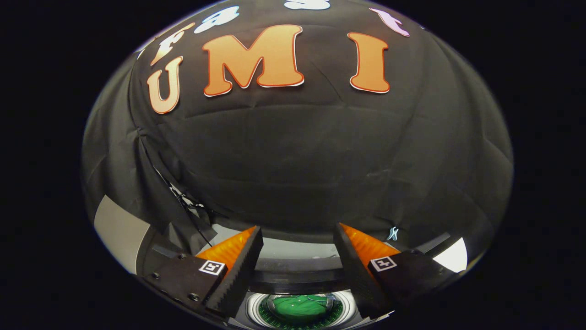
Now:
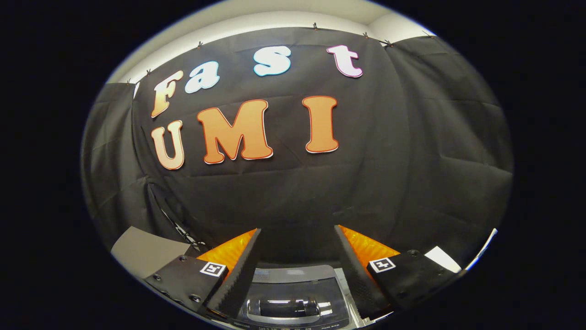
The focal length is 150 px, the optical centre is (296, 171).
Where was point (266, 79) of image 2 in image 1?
[300, 11]
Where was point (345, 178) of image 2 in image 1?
[391, 130]
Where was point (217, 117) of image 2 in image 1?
[229, 41]
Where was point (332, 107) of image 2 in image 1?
[383, 49]
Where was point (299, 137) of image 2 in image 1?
[342, 67]
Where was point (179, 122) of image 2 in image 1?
[180, 58]
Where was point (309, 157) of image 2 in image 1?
[353, 94]
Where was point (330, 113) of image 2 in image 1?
[381, 54]
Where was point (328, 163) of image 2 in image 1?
[374, 107]
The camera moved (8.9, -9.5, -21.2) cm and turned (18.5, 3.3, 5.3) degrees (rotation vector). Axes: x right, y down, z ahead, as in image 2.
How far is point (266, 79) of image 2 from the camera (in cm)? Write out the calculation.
Match in image 1: (300, 11)
Lens distortion: too large to triangulate
Depth: about 61.2 cm
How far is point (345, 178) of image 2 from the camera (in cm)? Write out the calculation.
Match in image 1: (391, 130)
Lens distortion: too large to triangulate
Depth: about 79.7 cm
